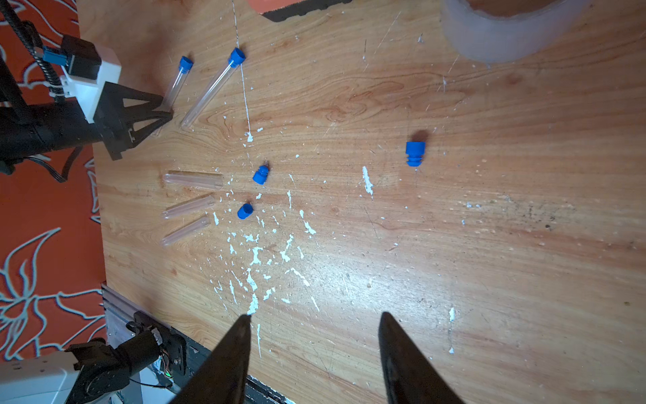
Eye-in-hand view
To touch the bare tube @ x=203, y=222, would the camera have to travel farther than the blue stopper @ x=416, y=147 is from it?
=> yes
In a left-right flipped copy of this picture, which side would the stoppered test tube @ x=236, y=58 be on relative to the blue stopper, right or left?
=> right
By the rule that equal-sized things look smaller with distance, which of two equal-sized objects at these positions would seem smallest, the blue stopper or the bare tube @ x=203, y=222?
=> the bare tube
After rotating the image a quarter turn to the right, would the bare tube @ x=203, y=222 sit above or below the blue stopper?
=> above
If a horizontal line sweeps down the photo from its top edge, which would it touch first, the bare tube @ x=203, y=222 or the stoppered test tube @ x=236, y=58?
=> the stoppered test tube
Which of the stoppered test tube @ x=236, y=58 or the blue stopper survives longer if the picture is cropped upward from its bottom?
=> the stoppered test tube
